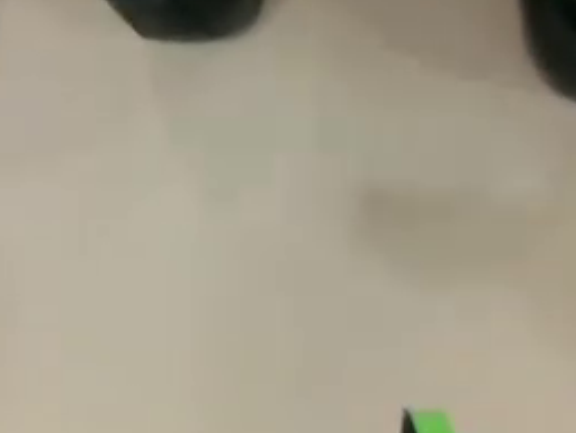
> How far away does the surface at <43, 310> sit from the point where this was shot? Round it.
about 44 centimetres
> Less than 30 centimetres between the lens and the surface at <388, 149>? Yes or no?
no
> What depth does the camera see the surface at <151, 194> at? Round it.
about 41 centimetres
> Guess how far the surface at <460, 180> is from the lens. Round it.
about 38 centimetres
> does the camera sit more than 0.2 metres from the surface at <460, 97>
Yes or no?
yes
